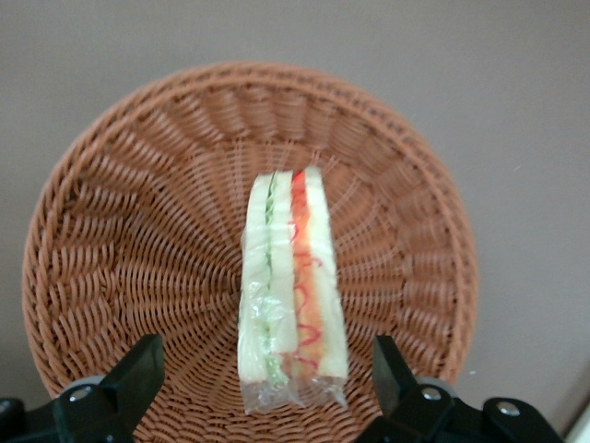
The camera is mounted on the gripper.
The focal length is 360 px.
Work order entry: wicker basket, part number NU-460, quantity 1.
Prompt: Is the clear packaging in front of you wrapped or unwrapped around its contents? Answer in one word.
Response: Wrapped

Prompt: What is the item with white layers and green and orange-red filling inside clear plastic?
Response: It is a wrapped sandwich.

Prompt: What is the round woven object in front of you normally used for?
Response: Holding or serving items

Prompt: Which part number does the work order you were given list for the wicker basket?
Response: The work order lists part number NU-460.

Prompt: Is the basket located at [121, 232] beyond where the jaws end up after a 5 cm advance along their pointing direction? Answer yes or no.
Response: yes

